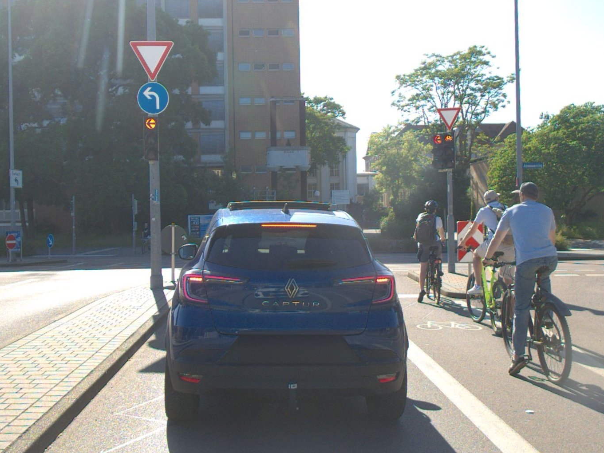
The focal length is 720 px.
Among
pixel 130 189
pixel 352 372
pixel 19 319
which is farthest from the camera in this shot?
pixel 130 189

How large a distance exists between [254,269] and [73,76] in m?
48.2

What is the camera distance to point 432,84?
7371cm

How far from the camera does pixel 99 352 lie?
7.30 metres

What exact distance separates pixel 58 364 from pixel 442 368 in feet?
12.4

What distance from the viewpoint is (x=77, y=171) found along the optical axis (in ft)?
161

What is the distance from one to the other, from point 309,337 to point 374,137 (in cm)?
7565

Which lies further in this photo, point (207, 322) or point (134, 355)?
point (134, 355)

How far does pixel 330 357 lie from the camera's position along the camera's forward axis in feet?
16.0

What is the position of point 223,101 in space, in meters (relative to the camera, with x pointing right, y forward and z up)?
(-8.71, 79.21, 13.21)

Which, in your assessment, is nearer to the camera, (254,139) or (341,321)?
(341,321)

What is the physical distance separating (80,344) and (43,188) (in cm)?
4591

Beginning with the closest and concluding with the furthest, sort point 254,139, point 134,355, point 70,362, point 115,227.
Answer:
point 70,362 → point 134,355 → point 115,227 → point 254,139

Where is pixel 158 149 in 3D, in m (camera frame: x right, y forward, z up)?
(-10.65, 52.74, 5.45)

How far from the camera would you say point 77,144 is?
1999 inches

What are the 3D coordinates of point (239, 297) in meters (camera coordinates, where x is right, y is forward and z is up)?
(-0.43, 4.87, -0.46)

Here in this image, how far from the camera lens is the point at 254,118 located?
79230 millimetres

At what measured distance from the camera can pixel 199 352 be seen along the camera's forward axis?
4.85 m

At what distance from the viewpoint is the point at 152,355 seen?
25.3ft

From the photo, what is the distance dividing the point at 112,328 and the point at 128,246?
41629 millimetres

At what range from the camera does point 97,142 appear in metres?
49.7

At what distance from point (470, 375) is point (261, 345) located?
9.07 feet

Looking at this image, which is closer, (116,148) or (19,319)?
(19,319)
